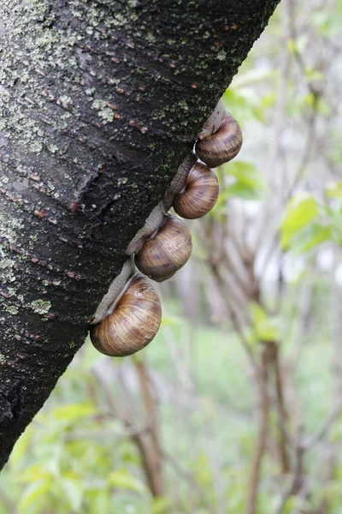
- Which is nearer to us in this shot, the brown snail shell at 129,321 or the green leaf at 297,217?
- The brown snail shell
- How far does the camera sit from point 212,38?
- 34 centimeters
- Check whether the distance from the camera to point 70,25 exceeds 60 centimeters.
- No
- How far back from the lens is point 98,72?
- 34 centimeters
- Please give distance of the brown snail shell at 129,321 from the green leaf at 297,217.
- 26 centimeters
- camera to point 121,242 distance pls
- 38 centimeters
